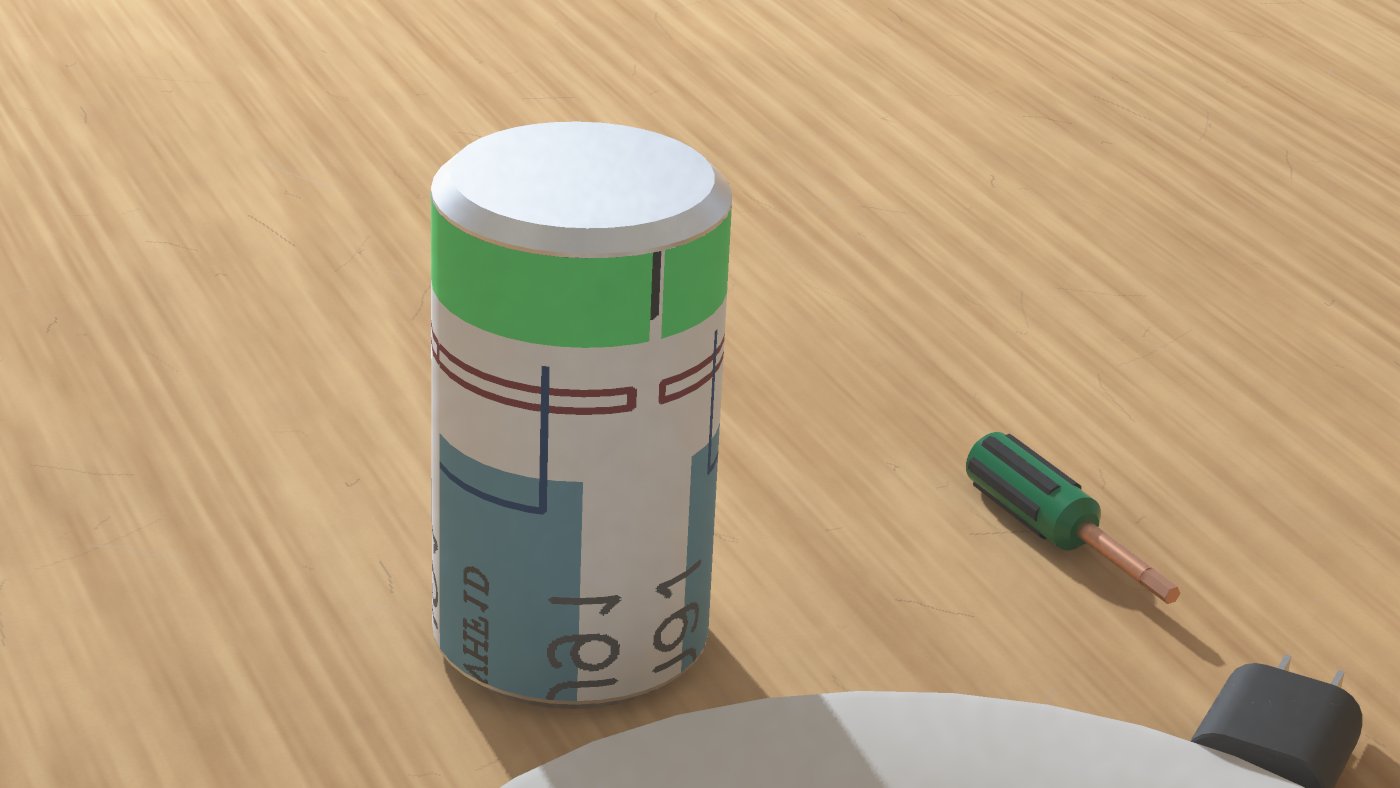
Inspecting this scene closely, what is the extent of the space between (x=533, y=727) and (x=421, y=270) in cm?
24.2

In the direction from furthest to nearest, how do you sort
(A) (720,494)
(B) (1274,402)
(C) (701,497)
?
(B) (1274,402)
(A) (720,494)
(C) (701,497)

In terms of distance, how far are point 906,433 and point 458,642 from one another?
0.173 m

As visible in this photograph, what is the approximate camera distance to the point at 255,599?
65.4 centimetres

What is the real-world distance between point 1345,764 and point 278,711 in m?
0.241

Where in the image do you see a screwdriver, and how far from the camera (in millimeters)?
[1052,505], 685 millimeters

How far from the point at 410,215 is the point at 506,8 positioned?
0.194m

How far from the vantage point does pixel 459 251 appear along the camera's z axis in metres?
0.572

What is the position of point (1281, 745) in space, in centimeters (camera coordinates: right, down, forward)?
(12.7, 7.7, 58.6)

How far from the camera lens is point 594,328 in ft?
1.865

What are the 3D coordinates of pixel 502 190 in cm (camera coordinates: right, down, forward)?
(-4.2, -4.4, 57.7)

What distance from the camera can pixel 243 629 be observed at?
0.642m

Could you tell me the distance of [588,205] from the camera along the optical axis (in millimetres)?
572

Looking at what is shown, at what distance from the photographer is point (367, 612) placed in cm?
65.1

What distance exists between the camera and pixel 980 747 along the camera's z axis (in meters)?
0.591

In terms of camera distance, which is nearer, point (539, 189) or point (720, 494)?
point (539, 189)

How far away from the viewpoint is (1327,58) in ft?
3.337

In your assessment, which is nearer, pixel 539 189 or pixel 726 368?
pixel 539 189
